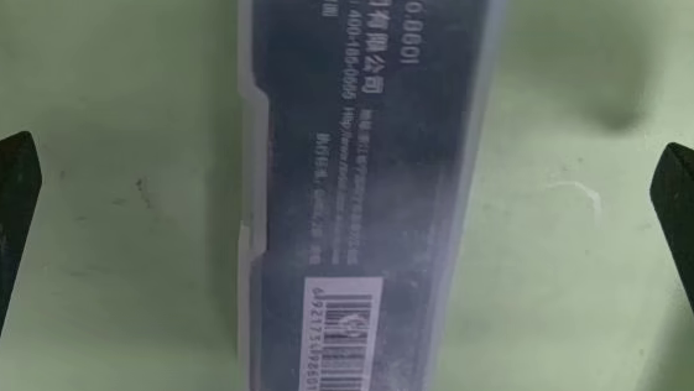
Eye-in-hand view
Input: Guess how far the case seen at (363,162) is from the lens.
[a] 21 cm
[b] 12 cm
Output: [b] 12 cm
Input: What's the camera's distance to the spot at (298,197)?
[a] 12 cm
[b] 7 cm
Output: [a] 12 cm
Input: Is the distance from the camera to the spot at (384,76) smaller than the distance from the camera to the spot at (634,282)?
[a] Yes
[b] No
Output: [a] Yes
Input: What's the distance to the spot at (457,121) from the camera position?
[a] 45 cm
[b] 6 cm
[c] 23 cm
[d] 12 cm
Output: [d] 12 cm
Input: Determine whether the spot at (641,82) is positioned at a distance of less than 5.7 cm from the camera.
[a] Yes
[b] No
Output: [b] No
